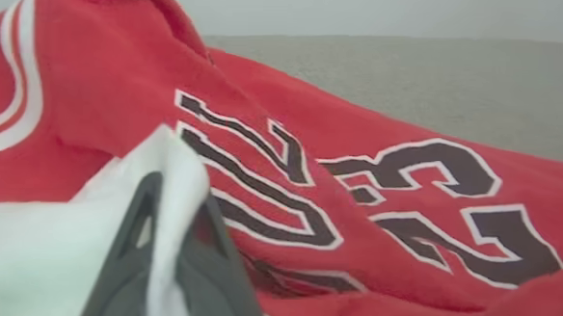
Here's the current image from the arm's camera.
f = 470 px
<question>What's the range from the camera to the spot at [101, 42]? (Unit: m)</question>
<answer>Roughly 0.149 metres from the viewpoint.</answer>
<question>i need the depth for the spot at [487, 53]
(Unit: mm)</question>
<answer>The depth is 535 millimetres.</answer>
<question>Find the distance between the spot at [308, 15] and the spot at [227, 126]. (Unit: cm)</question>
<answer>It comes to 46.1 centimetres.</answer>
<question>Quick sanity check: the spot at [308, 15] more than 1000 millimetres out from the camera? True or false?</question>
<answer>false</answer>
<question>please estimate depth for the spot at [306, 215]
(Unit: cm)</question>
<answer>Estimated at 16.8 centimetres.</answer>
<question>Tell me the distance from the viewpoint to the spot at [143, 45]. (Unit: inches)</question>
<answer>Looks like 6.3 inches.</answer>
